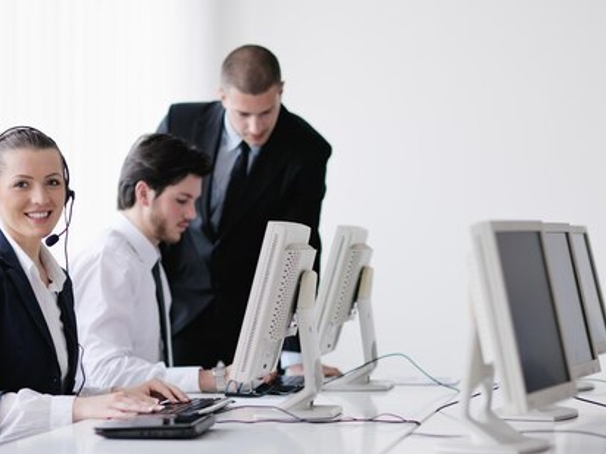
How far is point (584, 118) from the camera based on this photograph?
549cm

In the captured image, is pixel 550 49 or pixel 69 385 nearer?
pixel 69 385

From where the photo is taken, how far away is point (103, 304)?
311 centimetres

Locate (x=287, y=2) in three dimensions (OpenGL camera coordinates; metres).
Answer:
(-0.08, 1.09, -5.99)

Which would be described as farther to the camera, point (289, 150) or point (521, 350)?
point (289, 150)

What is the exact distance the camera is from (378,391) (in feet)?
11.0

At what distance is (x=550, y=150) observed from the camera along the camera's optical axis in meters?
5.53

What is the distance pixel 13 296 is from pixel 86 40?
284 cm

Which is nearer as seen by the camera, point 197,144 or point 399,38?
point 197,144

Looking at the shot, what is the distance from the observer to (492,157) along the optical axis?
5603mm

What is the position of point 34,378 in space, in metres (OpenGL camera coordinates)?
(-0.55, -0.31, -2.51)

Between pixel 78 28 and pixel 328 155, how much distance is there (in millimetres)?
1459

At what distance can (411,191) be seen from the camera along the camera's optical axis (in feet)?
18.8

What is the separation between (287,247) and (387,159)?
321cm

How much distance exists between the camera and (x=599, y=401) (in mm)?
3106

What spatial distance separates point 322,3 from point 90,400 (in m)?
3.79

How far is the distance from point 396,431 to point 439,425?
15cm

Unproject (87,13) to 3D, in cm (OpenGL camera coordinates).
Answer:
(-91, 90, -516)

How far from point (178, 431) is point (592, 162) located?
3671mm

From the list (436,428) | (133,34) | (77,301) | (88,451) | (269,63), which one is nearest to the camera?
(88,451)

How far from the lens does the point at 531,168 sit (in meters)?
5.55

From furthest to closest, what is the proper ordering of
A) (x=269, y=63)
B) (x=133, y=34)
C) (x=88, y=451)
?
(x=133, y=34), (x=269, y=63), (x=88, y=451)

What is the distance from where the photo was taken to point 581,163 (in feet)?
18.0
